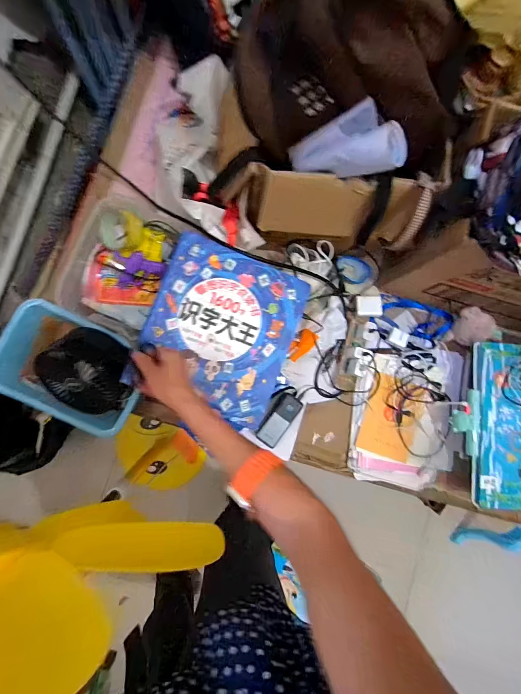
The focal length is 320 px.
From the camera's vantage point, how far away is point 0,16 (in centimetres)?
84.1

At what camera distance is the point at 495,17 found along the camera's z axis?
544 mm

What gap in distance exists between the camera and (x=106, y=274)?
0.738 meters

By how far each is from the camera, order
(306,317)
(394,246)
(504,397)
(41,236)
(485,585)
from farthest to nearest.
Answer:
1. (485,585)
2. (41,236)
3. (504,397)
4. (306,317)
5. (394,246)

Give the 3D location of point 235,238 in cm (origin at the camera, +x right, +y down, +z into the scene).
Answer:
(-5.1, -21.8, 63.9)

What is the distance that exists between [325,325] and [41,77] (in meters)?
1.162

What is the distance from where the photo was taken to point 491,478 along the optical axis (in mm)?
773

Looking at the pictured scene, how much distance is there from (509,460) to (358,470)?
0.368 metres

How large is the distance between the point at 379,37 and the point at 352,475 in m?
0.848

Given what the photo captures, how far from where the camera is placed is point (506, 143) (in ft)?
1.588

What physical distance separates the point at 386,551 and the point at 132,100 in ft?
7.106

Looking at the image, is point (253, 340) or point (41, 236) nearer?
point (253, 340)

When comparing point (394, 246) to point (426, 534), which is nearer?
point (394, 246)

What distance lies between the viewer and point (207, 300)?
621 millimetres

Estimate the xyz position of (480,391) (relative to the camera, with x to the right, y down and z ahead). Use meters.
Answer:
(0.546, 0.109, 0.787)

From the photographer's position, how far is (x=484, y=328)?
2.684 feet

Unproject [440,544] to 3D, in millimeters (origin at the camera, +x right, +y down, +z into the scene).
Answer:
(828, 909, 1462)

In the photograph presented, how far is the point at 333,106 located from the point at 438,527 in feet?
5.571

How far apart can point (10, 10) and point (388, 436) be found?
4.933ft

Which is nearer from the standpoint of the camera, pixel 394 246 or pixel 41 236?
pixel 394 246

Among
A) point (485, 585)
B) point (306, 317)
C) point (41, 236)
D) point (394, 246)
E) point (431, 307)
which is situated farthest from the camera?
point (485, 585)

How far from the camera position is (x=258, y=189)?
1.920 ft

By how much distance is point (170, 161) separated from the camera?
63.5 centimetres
